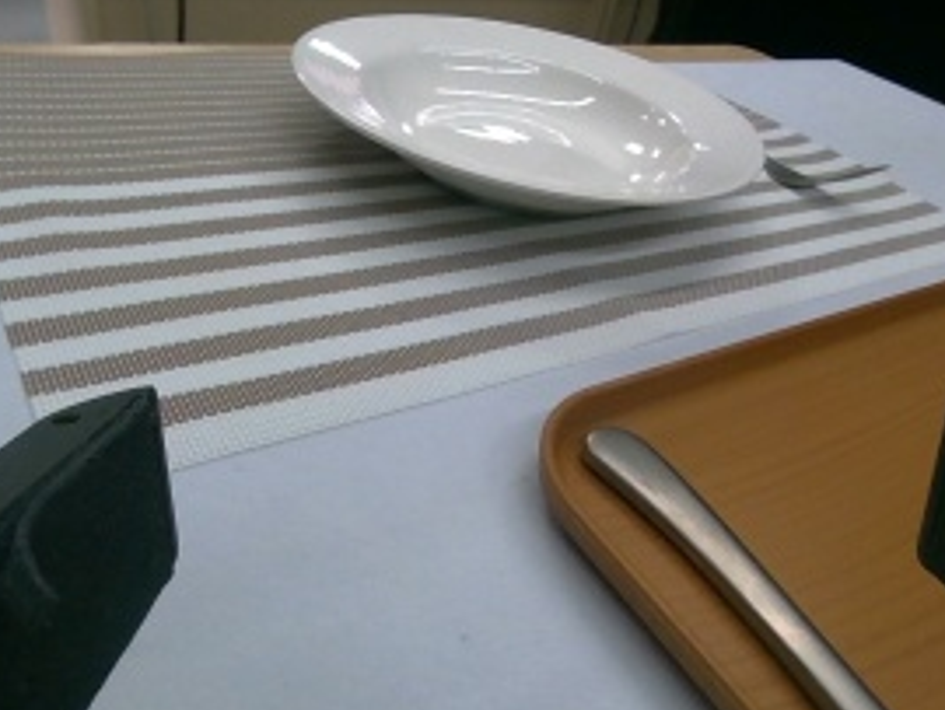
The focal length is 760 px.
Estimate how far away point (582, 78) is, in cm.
40.6
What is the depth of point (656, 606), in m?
0.162
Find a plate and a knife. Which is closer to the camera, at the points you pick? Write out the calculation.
Plate: at (530, 106), depth ≈ 40.1 cm
Knife: at (754, 613), depth ≈ 17.1 cm
Depths: 17.1 < 40.1
Answer: knife
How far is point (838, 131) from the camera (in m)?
0.510
